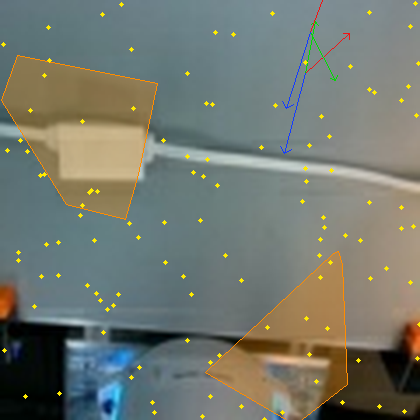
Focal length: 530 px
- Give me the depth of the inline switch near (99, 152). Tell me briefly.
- Maybe 28.2 cm.
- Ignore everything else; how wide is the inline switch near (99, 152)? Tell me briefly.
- Probably around 3.0 cm.
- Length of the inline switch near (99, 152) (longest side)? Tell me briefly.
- Around 5.0 cm long.
